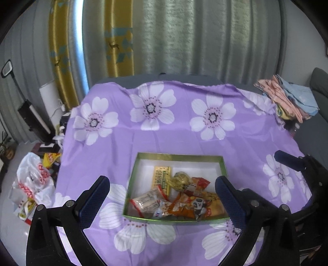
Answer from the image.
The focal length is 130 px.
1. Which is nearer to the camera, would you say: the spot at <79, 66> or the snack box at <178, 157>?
snack box at <178, 157>
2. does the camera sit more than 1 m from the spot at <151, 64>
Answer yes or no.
No.
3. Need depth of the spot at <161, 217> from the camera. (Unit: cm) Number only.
25.9
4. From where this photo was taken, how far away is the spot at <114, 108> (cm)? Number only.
54.9
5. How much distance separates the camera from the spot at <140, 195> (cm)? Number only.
34.2
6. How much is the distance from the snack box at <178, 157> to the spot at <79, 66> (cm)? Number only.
95.4
